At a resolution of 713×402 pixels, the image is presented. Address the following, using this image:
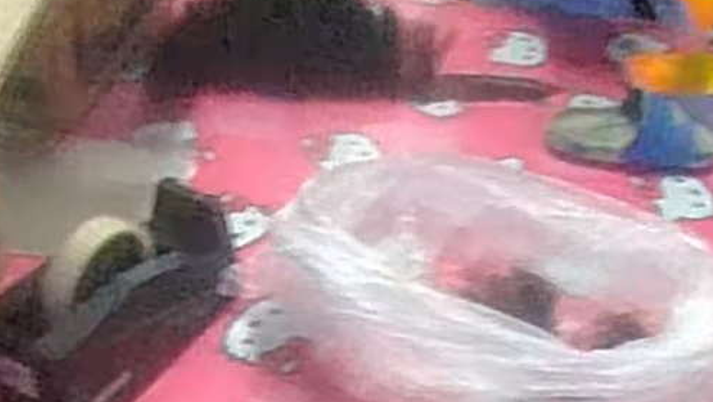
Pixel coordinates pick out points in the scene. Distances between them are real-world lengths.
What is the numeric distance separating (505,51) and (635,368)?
57.4cm

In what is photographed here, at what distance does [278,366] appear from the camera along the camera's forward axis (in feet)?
2.63

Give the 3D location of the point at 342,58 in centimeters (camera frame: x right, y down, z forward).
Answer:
(-1.5, -15.9, 120.0)

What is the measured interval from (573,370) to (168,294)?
0.30 m

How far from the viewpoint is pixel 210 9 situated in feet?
3.88

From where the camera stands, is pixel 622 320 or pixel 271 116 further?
pixel 271 116

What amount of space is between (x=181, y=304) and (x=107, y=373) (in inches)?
3.21

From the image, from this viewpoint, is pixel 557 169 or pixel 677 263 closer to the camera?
pixel 677 263

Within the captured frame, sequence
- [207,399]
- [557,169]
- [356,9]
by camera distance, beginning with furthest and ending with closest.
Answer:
[356,9], [557,169], [207,399]

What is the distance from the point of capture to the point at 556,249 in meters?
0.85

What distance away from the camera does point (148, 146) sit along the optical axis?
41.14 inches

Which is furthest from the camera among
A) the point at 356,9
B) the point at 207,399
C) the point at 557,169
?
the point at 356,9

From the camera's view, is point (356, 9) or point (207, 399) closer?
point (207, 399)

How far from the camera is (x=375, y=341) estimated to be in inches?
28.51

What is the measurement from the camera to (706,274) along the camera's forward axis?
0.78 meters

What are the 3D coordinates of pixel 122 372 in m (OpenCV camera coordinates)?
(-0.165, 0.122, 0.748)

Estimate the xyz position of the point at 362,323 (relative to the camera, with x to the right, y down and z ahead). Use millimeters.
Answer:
(4, 85, 725)

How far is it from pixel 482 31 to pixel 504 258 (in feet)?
1.42

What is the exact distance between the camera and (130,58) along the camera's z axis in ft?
3.66

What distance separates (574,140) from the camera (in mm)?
1027

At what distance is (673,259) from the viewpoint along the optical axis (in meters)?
0.81

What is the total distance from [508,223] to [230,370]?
10.21 inches

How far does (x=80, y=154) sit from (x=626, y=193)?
527 millimetres
